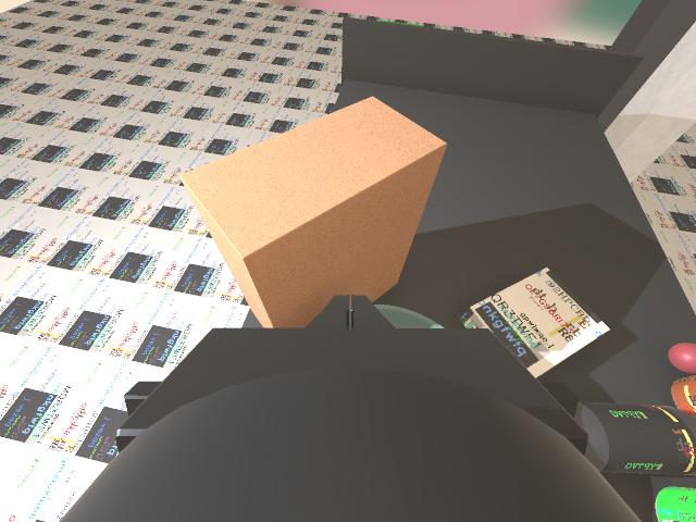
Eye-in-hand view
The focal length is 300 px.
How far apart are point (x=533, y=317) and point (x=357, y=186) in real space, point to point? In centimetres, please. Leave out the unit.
32.3

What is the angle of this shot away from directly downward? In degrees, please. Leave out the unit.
34

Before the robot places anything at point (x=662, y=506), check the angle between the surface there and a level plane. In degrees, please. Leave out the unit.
90

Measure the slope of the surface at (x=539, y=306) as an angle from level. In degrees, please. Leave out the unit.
0

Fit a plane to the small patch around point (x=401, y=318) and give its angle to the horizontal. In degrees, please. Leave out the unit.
89

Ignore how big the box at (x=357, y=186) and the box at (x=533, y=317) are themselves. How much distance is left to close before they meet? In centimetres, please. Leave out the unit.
10.5

